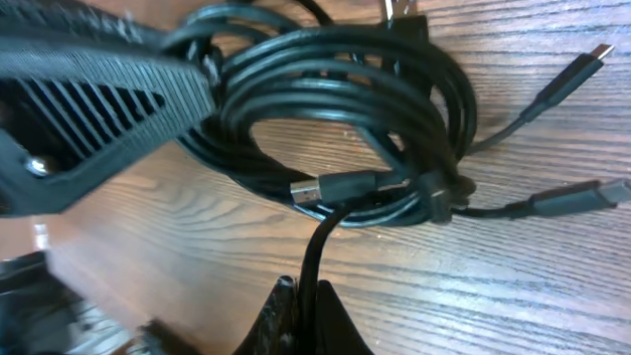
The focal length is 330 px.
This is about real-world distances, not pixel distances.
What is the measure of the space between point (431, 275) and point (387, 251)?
0.030m

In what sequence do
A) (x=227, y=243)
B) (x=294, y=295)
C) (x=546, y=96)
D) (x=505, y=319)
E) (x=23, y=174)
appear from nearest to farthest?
(x=294, y=295)
(x=23, y=174)
(x=546, y=96)
(x=505, y=319)
(x=227, y=243)

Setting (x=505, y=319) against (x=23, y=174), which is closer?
(x=23, y=174)

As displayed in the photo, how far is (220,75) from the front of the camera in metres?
0.097

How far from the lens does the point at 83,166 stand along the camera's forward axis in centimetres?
10.9

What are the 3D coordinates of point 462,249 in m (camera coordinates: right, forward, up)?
(0.086, 0.192, -0.043)

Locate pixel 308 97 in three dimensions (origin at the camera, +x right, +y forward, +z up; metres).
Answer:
(-0.002, 0.095, 0.023)

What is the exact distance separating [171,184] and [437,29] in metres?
0.298

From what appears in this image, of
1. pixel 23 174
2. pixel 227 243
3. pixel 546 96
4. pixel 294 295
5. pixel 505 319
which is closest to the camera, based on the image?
pixel 294 295

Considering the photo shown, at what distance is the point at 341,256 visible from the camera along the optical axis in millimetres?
243

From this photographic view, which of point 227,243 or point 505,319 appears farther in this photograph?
point 227,243

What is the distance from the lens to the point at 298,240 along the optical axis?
26.4cm

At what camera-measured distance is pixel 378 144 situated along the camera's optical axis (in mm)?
103

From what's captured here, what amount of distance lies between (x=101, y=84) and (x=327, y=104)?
6.6 cm

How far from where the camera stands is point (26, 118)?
9.9 cm

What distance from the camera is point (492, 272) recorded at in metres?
0.185

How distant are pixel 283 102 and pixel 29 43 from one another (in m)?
0.068

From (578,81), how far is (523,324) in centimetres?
13.0

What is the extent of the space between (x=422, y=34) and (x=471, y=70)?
9.3 centimetres

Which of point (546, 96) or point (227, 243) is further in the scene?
point (227, 243)

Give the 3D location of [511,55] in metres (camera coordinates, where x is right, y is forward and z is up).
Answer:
(0.097, 0.160, 0.060)

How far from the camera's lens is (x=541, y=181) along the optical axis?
0.163m

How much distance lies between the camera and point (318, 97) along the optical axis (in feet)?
0.308
